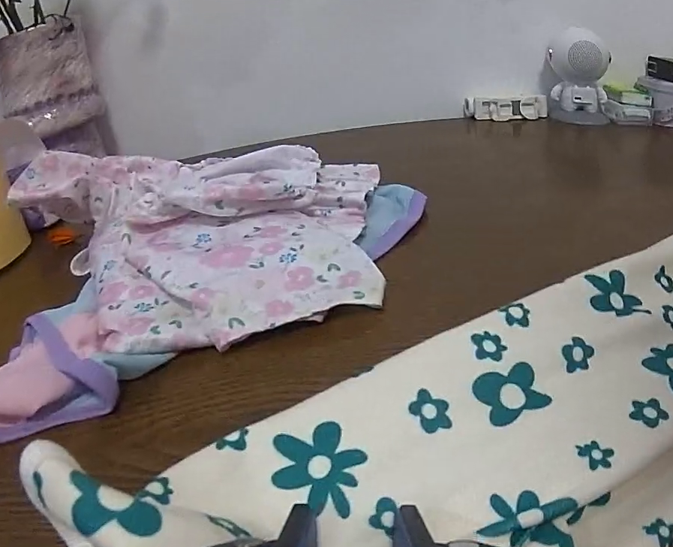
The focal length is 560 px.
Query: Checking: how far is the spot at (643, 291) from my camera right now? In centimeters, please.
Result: It's about 22.6 cm away.
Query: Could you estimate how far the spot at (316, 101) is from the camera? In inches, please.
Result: Approximately 29.5 in.
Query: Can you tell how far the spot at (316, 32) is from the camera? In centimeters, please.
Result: 70.8 cm, roughly.
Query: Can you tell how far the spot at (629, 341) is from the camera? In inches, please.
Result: I'd say 8.0 in.
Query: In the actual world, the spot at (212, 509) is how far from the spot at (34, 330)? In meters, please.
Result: They're about 0.249 m apart.
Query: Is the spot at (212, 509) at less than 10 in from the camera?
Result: yes
